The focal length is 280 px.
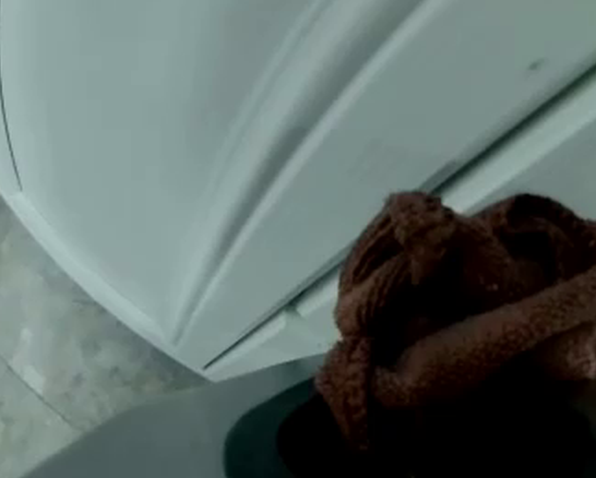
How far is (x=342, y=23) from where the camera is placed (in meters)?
0.04

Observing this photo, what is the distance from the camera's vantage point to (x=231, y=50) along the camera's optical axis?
0.06 m

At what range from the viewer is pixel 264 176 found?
0.264 ft

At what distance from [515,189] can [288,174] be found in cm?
6.3

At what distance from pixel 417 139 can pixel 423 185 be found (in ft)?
0.04

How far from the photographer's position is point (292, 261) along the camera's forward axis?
0.324 feet

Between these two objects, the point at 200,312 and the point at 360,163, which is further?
the point at 200,312

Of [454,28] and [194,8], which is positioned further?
[194,8]

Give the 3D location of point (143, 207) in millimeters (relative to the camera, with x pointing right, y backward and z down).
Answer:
(-69, -125, -13)

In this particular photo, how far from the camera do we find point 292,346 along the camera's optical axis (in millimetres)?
147

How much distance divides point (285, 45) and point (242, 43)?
1.1cm

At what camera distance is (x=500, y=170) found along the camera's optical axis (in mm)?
50

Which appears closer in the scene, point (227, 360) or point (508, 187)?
point (508, 187)

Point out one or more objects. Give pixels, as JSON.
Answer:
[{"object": "bunched cloth", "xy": [480, 298]}]

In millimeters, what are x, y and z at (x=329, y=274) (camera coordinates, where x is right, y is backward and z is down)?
(11, -101, 13)

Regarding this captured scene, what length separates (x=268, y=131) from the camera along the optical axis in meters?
0.07

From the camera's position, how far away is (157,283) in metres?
0.18
